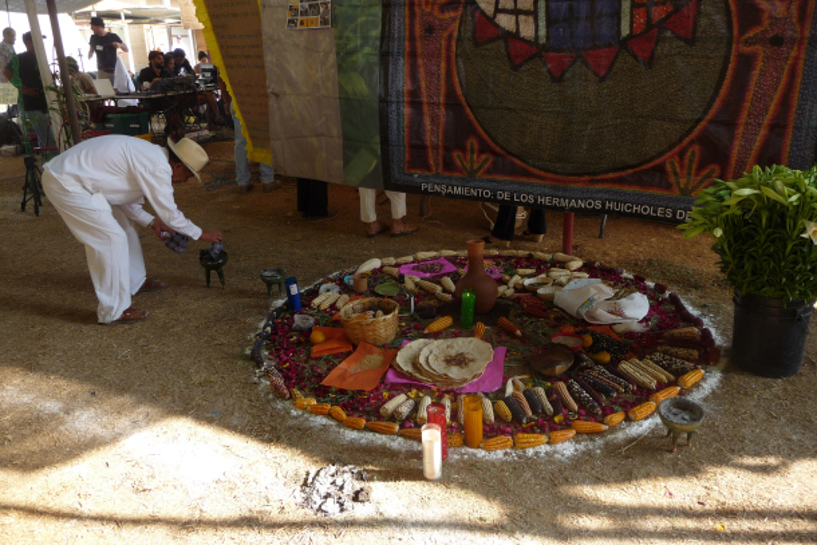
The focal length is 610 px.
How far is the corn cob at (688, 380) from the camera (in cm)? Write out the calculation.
Endpoints: (678, 386), (703, 371)
Actual size ≈ 17.4 cm
Size in pixels = √((703 - 678)² + (386 - 371)²) = 29 px
Distance from the camera = focal length × actual size / size in pixels = 610 × 17.4 / 29 = 366.0 cm
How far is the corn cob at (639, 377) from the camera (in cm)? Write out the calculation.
Endpoints: (618, 364), (656, 388)
Actual size ≈ 27.3 cm
Size in pixels = √((656 - 618)² + (388 - 364)²) = 45 px
Distance from the camera = focal length × actual size / size in pixels = 610 × 27.3 / 45 = 370.1 cm
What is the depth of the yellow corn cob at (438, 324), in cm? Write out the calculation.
Endpoints: (424, 332), (452, 318)
Actual size ≈ 23.0 cm
Size in pixels = √((452 - 424)² + (332 - 318)²) = 31 px
Distance from the camera = focal length × actual size / size in pixels = 610 × 23.0 / 31 = 452.6 cm
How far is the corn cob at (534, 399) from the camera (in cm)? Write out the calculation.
Endpoints: (527, 388), (539, 413)
Actual size ≈ 16.0 cm
Size in pixels = √((539 - 527)² + (413 - 388)²) = 28 px
Distance from the camera = focal length × actual size / size in pixels = 610 × 16.0 / 28 = 348.6 cm
